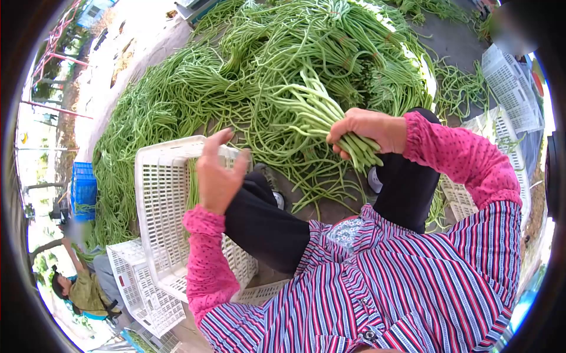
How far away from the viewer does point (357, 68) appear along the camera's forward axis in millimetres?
472

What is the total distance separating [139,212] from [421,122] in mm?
869

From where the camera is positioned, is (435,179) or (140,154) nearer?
(435,179)

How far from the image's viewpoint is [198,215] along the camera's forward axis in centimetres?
25.7

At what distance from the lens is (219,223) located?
0.269m

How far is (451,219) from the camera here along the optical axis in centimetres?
64.6

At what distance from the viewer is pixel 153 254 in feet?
1.896

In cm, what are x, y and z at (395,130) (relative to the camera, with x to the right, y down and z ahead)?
(15.0, -6.5, 20.7)

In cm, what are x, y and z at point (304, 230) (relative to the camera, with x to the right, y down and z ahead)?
(4.7, 12.5, 41.6)

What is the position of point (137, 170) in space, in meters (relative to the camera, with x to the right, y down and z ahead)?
(-0.577, -0.030, 0.541)

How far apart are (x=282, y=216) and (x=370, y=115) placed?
282 mm

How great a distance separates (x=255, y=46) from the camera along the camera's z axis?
26.71 inches

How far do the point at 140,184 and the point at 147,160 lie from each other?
0.106m

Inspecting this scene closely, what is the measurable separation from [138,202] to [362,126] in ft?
2.528

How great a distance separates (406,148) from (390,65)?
495 millimetres

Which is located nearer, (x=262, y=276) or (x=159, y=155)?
(x=159, y=155)

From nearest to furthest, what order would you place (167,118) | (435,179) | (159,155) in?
(435,179)
(159,155)
(167,118)

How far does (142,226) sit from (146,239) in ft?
0.188

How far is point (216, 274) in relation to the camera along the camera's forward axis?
0.965 feet

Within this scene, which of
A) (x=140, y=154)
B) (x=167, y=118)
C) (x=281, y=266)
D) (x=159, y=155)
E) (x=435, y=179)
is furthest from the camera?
(x=167, y=118)

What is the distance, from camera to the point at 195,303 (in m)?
0.235

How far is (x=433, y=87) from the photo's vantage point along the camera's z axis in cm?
50.6
